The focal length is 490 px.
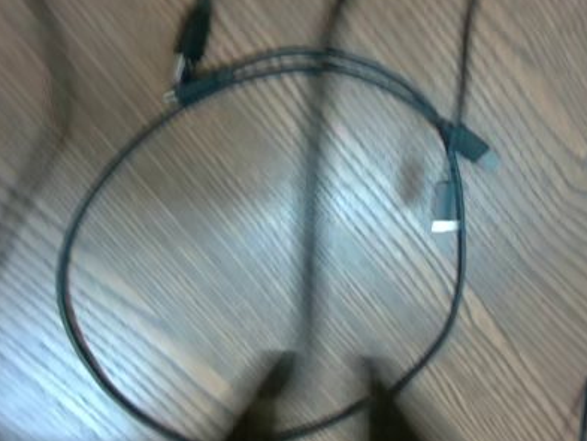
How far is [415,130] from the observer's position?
0.973ft

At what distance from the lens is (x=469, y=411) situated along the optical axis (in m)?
0.341

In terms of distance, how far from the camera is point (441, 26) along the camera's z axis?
0.938 feet

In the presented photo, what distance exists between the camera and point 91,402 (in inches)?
12.20

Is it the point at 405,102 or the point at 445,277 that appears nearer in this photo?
the point at 405,102

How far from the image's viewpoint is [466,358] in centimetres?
33.3

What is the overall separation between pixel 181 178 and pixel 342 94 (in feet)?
0.353

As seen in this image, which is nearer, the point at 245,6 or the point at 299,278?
the point at 245,6

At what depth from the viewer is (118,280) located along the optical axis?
0.973 feet

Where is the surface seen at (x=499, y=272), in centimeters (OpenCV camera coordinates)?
(14.1, 3.6, 32.2)

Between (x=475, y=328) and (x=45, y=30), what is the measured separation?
1.048 ft

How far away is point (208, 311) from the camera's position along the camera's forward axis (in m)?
0.306

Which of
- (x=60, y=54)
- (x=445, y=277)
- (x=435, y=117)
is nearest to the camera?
(x=60, y=54)

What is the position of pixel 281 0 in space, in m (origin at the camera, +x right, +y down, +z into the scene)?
(-0.007, -0.126, 0.275)

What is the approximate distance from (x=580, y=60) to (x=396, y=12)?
128mm

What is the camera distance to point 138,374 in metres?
0.309

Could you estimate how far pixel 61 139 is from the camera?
0.278 meters

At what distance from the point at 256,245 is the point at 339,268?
0.055 metres

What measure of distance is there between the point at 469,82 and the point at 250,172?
14.8cm

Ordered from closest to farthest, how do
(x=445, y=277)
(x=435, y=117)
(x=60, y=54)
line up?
(x=60, y=54), (x=435, y=117), (x=445, y=277)

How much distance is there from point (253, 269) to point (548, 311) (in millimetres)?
210

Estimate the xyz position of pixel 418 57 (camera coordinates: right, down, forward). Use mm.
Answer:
(77, -99, 288)
